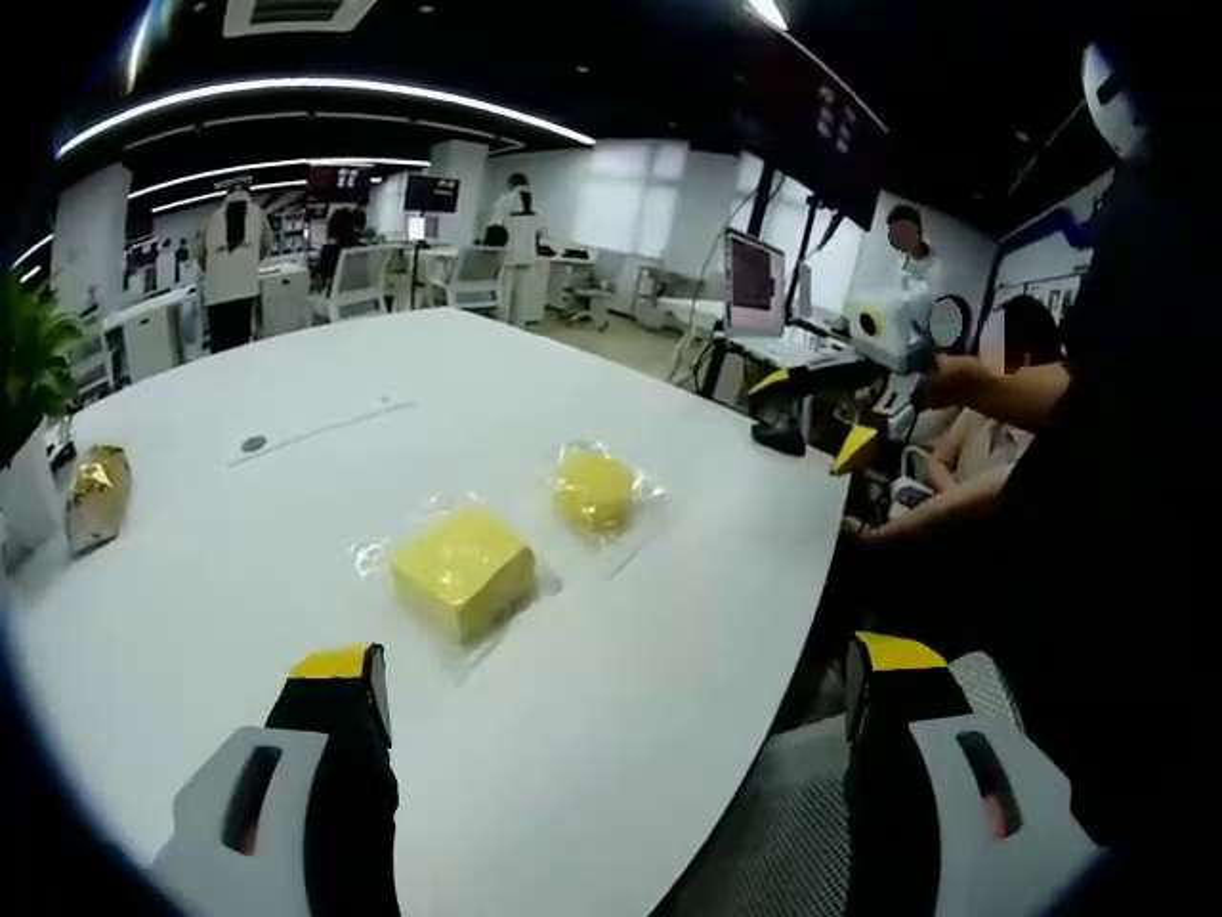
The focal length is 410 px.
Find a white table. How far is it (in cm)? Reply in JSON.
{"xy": [289, 537], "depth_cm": 27.7}
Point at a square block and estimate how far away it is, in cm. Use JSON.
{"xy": [459, 568], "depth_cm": 25.9}
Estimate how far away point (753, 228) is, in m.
0.831
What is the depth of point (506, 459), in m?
0.466
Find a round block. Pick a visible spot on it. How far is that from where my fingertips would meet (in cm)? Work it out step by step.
Where the fingertips would meet: at (611, 615), depth ≈ 12.4 cm
Round block: at (594, 488), depth ≈ 38.2 cm
Ahead = object depth − fingertip depth = 38.2 − 12.4 = 25.8 cm
Right of the fingertips ≈ -2.1 cm
Down from the fingertips ≈ -2.3 cm
Total distance = √(ahead² + right² + down²) = √(25.8² + (-2.1)² + (-2.3)²) = 26.0 cm
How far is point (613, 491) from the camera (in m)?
0.386
